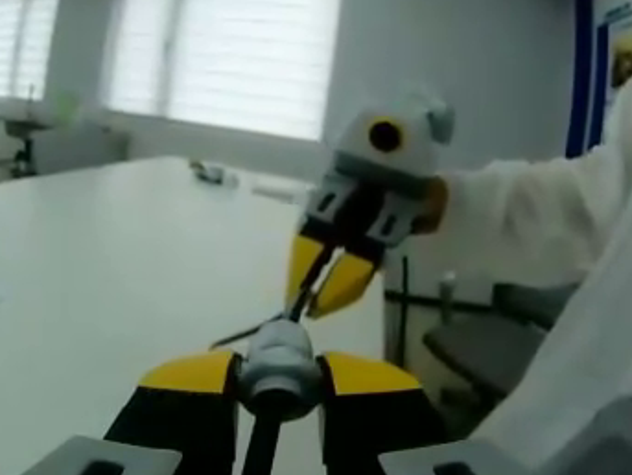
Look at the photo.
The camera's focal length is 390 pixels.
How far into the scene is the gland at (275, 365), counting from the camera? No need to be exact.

0.10 m.

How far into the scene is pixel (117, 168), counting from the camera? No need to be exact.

1.54 m.

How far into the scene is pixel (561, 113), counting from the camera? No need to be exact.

2.09 m.

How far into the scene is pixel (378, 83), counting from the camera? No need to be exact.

2.24 m.

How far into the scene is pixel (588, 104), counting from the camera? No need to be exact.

1.86 m.

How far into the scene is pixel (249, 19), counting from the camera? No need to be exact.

2.22 m.

